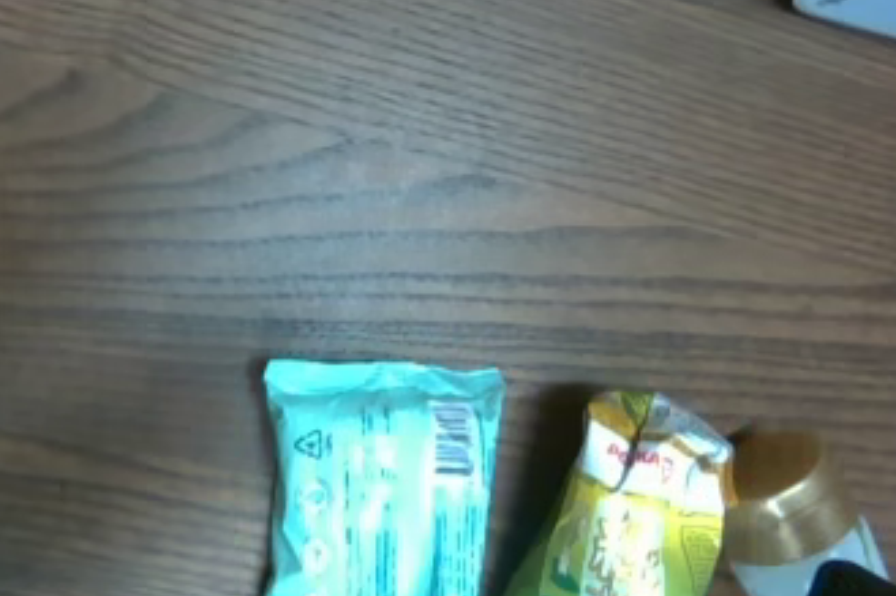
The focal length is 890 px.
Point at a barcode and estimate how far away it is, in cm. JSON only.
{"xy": [450, 415], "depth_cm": 29.6}
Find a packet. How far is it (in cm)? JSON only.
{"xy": [385, 425], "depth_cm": 28.9}
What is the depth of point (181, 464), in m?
0.30
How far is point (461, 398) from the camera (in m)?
0.30
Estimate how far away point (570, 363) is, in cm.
32.6
